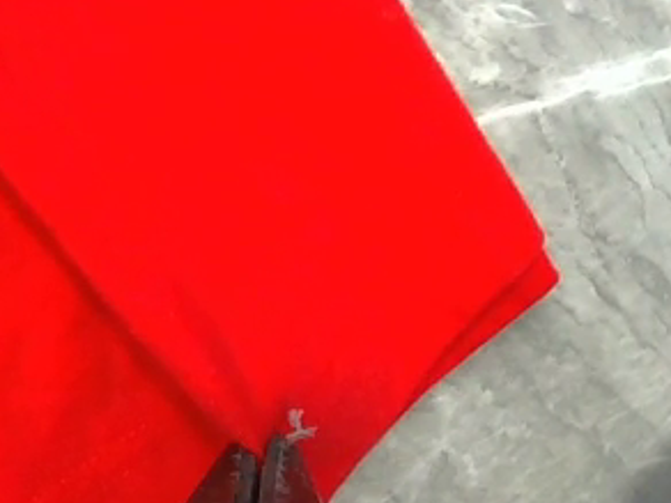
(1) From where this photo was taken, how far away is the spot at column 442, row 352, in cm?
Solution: 19.6 cm.
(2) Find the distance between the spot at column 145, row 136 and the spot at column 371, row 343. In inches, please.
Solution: 2.4 in.
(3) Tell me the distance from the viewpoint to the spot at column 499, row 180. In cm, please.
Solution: 19.7 cm.
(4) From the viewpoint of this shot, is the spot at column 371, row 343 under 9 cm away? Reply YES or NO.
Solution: NO.
